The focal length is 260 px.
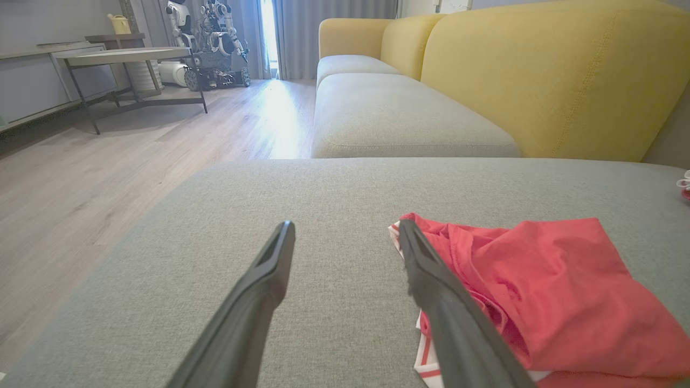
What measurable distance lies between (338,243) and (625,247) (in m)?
0.324

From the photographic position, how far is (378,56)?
2618 mm

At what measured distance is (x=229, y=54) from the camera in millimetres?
2936

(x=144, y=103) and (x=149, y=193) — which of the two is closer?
(x=149, y=193)

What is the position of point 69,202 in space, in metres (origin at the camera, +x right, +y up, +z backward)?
(-1.115, 0.010, -1.015)

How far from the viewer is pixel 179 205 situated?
1.219 feet

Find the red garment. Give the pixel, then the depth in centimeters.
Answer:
(545, 291), 19.2 centimeters

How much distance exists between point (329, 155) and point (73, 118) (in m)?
2.479

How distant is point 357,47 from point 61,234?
2.672m

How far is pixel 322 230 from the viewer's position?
1.006 ft

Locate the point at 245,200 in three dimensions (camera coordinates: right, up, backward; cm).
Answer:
(-14.0, 0.7, -36.9)

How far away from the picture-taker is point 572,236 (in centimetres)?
24.6

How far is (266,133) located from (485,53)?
1.297 meters

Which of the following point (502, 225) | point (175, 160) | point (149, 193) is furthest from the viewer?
point (175, 160)

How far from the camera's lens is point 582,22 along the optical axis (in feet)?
1.886

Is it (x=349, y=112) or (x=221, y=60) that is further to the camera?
(x=221, y=60)

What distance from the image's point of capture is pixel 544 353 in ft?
0.532

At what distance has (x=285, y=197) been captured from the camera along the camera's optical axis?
371 mm
